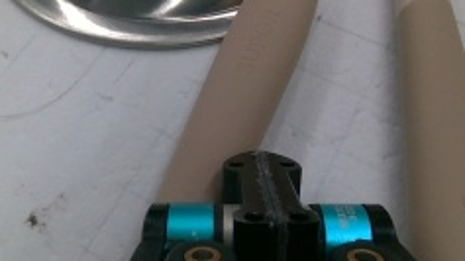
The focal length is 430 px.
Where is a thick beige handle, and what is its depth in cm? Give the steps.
Position in the image: (263, 44)
Opposite edges: (213, 67), (279, 97)
Apparent span = sqrt((279 - 213)^2 + (97 - 67)^2) = 72 px
Actual span: about 1.8 cm
Depth = focal length * actual span / apparent span = 430 * 1.8 / 72 = 10.8 cm
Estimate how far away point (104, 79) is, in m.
0.135
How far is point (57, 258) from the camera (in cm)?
11.6
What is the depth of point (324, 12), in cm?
14.0
